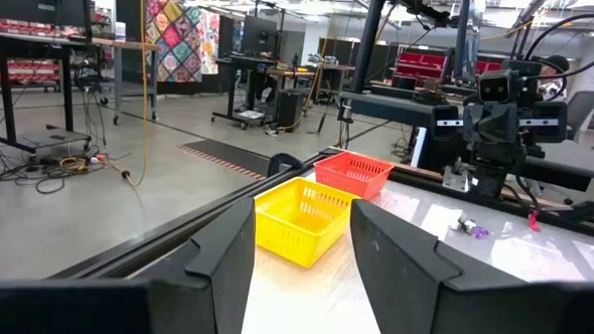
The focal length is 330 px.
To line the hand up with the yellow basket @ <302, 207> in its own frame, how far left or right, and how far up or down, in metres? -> 0.033 metres right; 0.205 metres down
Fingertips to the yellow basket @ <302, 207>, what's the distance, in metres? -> 0.427 metres
